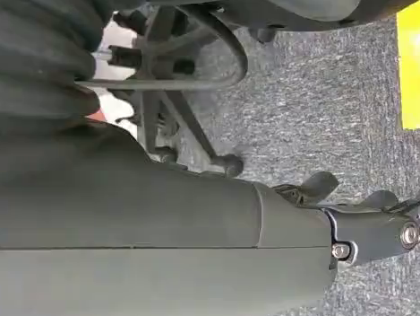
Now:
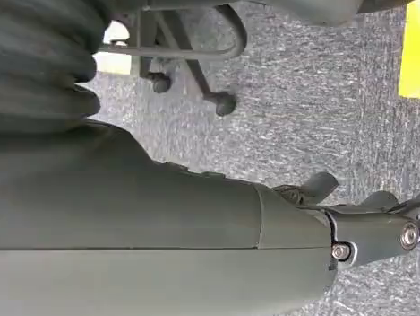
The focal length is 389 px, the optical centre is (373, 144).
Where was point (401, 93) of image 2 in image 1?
[406, 126]
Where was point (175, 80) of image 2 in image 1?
[182, 150]
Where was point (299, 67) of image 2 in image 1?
[301, 118]
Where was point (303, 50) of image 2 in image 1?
[302, 101]
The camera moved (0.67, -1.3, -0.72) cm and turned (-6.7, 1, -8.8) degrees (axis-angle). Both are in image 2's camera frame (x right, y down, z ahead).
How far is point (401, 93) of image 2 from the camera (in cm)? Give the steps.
Same point in image 1: (406, 126)
Lens distortion: small
With the camera's turn undone = (406, 126) rotated by (6.7, -1, 8.8) degrees = (405, 85)
Parallax in y = 85 - 93 = -8 px, too small to triangulate
Depth ≈ 64.2 cm
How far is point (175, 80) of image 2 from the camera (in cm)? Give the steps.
Same point in image 1: (182, 150)
Lens distortion: small
With the camera's turn undone = (182, 150) rotated by (6.7, -1, 8.8) degrees = (177, 74)
Parallax in y = 74 - 80 = -6 px, too small to triangulate
Depth ≈ 110.0 cm
